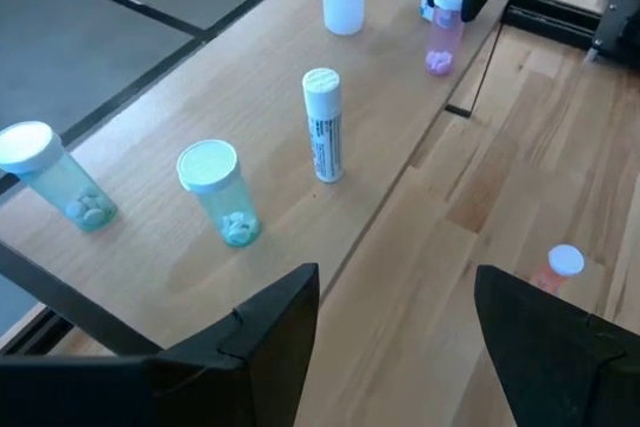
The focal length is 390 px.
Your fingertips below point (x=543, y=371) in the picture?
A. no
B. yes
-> A
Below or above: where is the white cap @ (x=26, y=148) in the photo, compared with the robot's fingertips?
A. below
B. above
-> B
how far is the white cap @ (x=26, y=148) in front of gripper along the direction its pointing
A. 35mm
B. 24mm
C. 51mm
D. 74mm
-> D
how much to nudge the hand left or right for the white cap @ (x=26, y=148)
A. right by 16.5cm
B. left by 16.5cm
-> B
